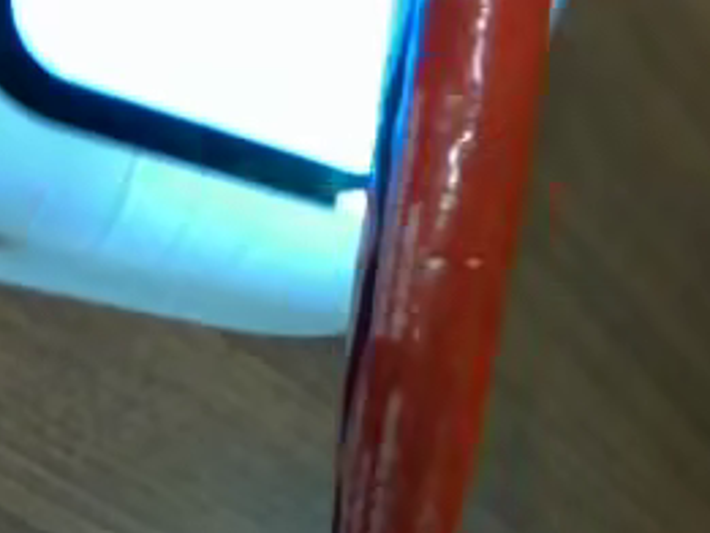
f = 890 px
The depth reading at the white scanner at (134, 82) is 12 centimetres.
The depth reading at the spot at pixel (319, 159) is 13 centimetres.
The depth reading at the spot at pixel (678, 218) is 26 centimetres.
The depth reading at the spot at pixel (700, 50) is 26 centimetres.
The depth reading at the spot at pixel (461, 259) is 6 centimetres.
